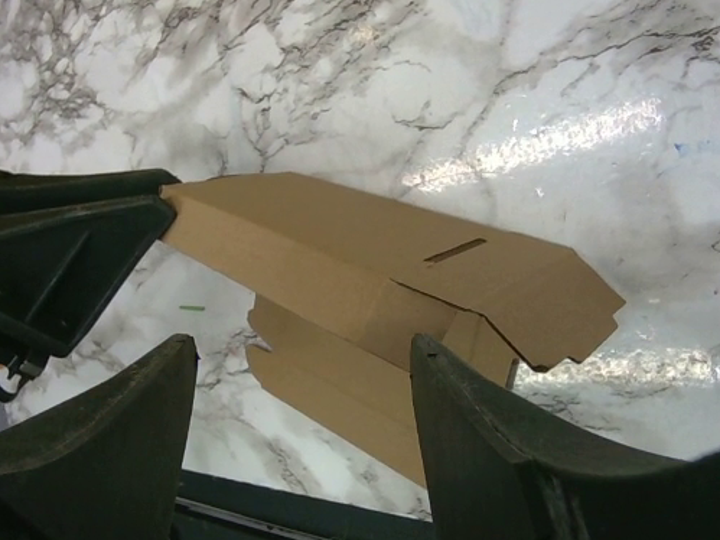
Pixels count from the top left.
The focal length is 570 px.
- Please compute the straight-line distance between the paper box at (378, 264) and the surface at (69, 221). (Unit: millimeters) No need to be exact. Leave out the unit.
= 133
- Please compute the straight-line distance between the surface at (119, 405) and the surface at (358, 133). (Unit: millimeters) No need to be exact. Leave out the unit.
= 209
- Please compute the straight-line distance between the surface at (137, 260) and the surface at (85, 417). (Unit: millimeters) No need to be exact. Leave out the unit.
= 166
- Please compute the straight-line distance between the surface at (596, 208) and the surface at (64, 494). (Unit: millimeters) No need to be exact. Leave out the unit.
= 201
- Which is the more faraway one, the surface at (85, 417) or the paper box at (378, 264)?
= paper box at (378, 264)
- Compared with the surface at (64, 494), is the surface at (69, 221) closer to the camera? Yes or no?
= no
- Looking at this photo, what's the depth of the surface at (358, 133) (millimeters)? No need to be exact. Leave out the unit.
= 279
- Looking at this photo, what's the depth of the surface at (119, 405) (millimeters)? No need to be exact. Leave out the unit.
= 94
